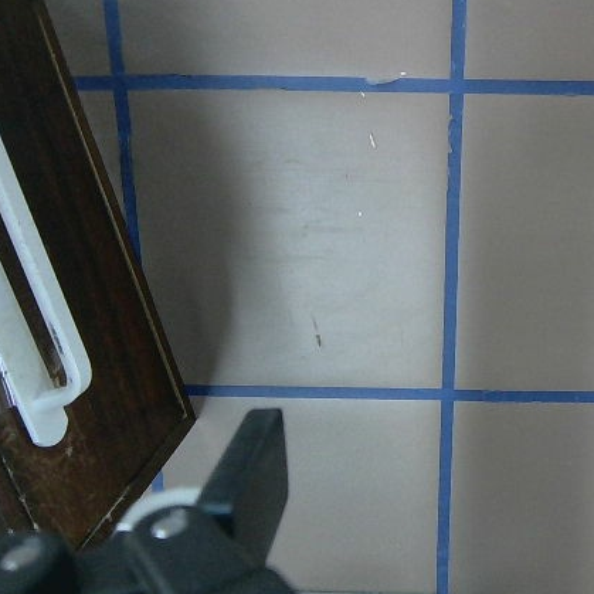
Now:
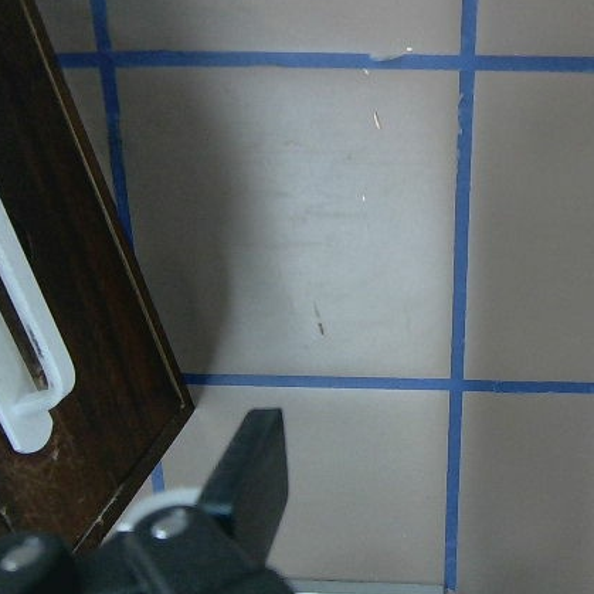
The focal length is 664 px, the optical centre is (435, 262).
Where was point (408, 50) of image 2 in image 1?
[402, 74]
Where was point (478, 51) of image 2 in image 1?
[467, 76]
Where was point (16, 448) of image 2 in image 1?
[34, 441]
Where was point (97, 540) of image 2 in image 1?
[105, 535]
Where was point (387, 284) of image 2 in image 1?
[382, 295]
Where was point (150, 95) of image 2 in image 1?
[160, 117]
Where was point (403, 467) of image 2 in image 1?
[397, 475]
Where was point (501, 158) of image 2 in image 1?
[489, 175]
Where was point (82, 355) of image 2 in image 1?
[94, 360]
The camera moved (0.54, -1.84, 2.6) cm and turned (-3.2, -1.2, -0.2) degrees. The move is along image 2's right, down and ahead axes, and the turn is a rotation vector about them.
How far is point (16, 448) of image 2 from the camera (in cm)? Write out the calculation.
Match in image 1: (34, 441)
Lens distortion: small
Without the rotation = (34, 441) rotated by (3.2, 1.2, 0.2) degrees = (57, 399)
Shift in y = 399 - 448 = -49 px
Pixels from centre = 399 - 262 = 137 px
Depth = (focal length * move down - pixels from centre * move ahead) / shift = (664 * (-1.84) - 137 * 2.6) / (-49) = (-1221.76 - 356.2) / (-49) = -1577.96 / (-49) = 32.2 cm
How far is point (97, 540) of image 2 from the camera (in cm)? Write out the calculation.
Match in image 1: (105, 535)
Lens distortion: small
Without the rotation = (105, 535) rotated by (3.2, 1.2, 0.2) degrees = (128, 489)
Shift in y = 489 - 540 = -51 px
Pixels from centre = 489 - 262 = 227 px
Depth = (focal length * move down - pixels from centre * move ahead) / shift = (664 * (-1.84) - 227 * 2.6) / (-51) = (-1221.76 - 590.2) / (-51) = -1811.96 / (-51) = 35.5 cm
